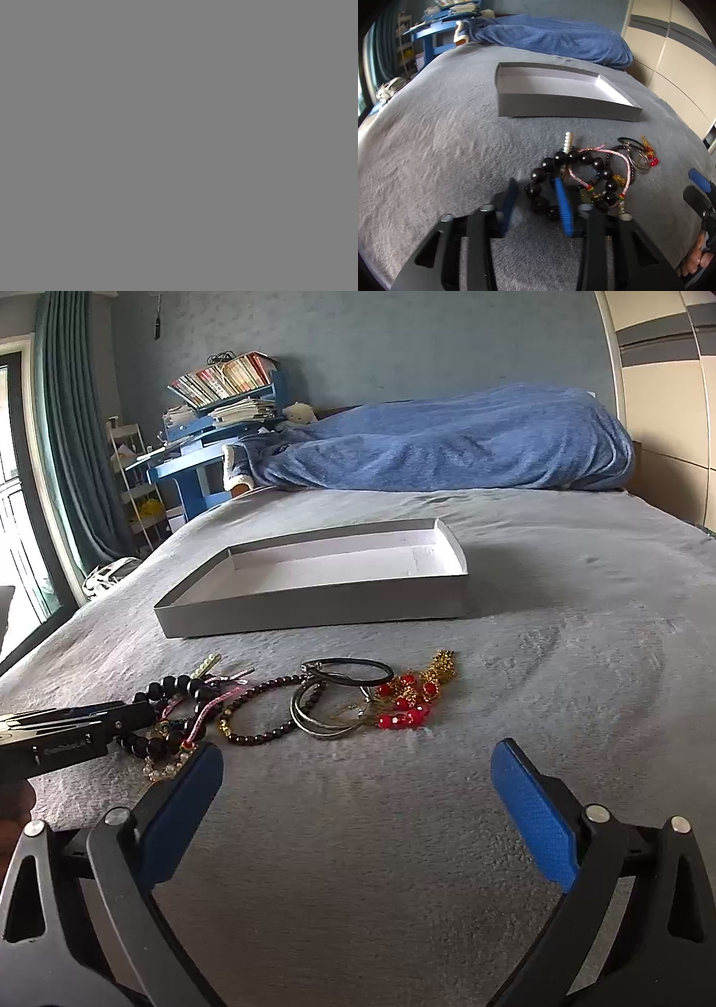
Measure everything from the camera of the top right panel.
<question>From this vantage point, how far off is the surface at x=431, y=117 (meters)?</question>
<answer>Approx. 0.167 meters</answer>
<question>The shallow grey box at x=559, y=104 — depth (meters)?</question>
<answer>Approx. 0.183 meters</answer>
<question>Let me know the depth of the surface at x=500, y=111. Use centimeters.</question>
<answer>Approx. 17.2 centimeters</answer>
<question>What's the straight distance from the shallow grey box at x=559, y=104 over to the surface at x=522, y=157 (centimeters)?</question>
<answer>Approx. 9.2 centimeters</answer>
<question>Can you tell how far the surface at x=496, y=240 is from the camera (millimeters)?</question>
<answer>Approx. 84 millimeters</answer>
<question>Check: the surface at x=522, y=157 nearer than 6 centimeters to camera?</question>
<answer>No</answer>
